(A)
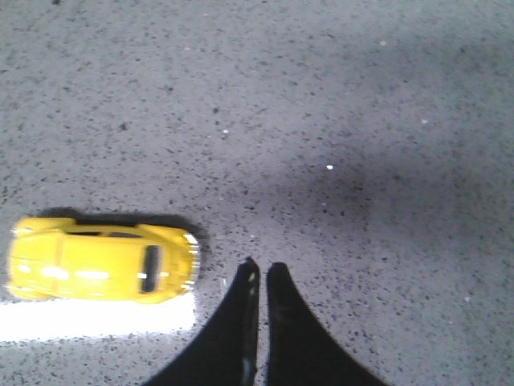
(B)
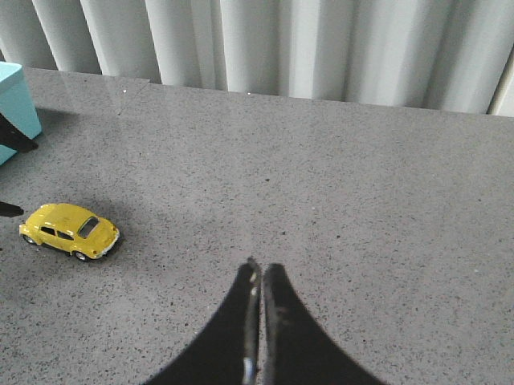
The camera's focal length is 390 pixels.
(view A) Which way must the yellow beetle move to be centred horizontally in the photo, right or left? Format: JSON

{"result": "right"}

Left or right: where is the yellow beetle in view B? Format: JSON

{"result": "left"}

